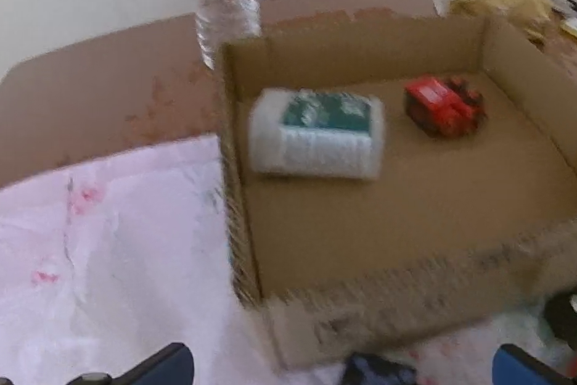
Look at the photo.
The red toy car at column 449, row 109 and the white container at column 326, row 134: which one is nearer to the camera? the white container
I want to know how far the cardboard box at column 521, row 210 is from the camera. approx. 29.6 cm
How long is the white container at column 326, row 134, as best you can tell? approx. 8.4 cm
